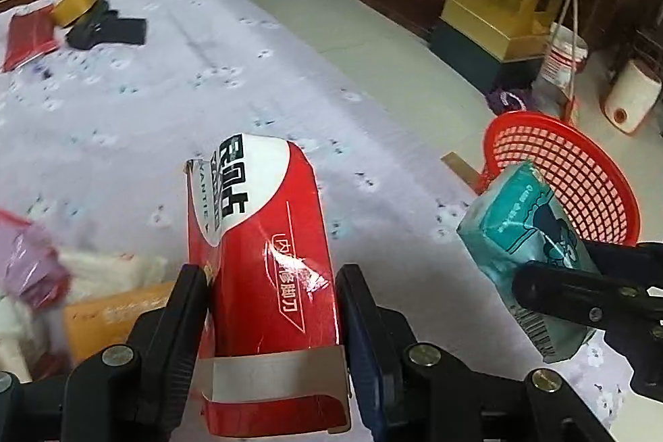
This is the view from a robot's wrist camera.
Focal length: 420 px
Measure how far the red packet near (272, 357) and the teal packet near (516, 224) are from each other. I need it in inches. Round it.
The actual distance between the red packet near (272, 357) and the teal packet near (516, 224) is close to 4 in.
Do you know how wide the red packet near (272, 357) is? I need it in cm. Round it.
The physical width of the red packet near (272, 357) comes out to 3 cm.
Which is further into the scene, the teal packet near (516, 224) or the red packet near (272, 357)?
Between the red packet near (272, 357) and the teal packet near (516, 224), the one that lies farther from the camera is the teal packet.
